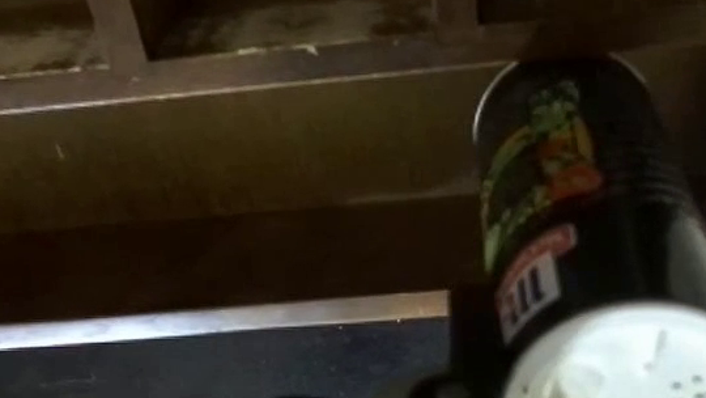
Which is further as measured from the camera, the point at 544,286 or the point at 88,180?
the point at 88,180

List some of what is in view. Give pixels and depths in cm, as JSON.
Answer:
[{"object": "black can", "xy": [616, 204], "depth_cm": 14.5}, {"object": "brown wooden tray", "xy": [275, 75], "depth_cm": 19.7}]

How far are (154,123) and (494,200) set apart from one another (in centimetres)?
10.7

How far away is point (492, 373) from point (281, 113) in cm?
11.8

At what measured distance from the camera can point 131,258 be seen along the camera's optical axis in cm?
24.9

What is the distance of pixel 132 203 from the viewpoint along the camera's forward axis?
256mm

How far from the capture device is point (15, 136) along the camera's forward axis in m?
0.251

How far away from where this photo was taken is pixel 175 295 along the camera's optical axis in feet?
0.772

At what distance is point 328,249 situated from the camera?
23.6cm

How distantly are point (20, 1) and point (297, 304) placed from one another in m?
0.094

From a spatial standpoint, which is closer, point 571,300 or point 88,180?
point 571,300

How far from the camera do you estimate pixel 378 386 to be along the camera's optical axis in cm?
30.8

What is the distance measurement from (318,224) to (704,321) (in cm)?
12.9

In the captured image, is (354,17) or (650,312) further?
(354,17)

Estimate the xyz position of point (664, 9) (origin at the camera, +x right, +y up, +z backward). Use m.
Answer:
(0.057, 0.035, -0.173)

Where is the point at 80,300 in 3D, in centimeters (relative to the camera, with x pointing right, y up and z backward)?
(-6.6, -2.5, -24.2)

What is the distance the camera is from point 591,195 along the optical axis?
14.8 cm

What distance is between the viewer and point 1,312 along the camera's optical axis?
0.808 ft
